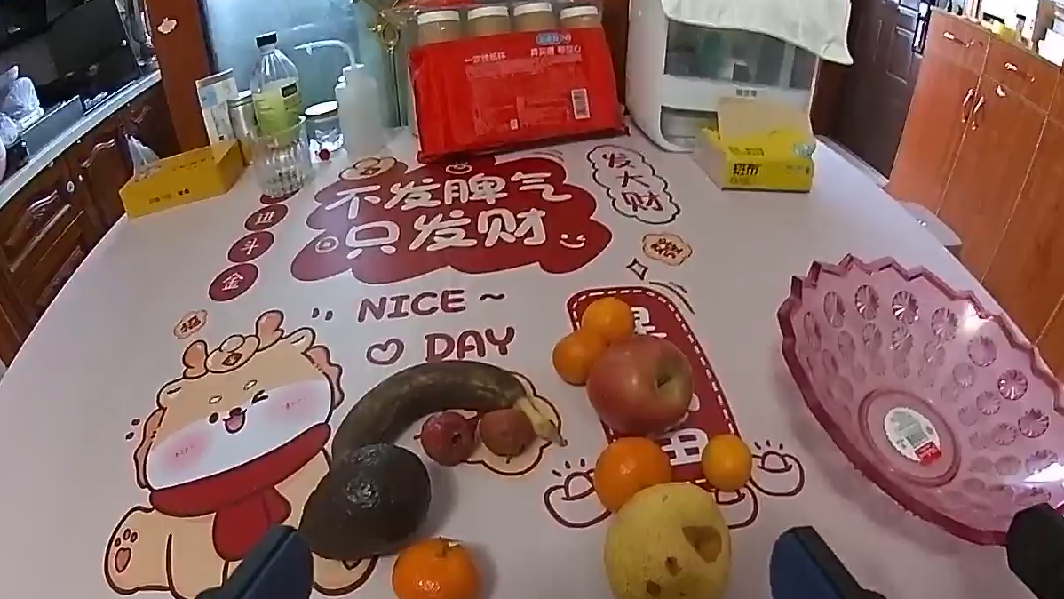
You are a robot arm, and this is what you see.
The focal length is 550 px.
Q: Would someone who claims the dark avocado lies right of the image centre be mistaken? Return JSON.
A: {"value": "yes"}
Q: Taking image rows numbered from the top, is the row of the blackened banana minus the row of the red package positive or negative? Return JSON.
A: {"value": "positive"}
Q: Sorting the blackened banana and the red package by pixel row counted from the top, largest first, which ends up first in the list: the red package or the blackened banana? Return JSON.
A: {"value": "the blackened banana"}
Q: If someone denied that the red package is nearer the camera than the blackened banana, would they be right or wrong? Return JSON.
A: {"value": "right"}
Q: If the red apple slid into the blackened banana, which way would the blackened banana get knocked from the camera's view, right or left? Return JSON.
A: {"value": "left"}
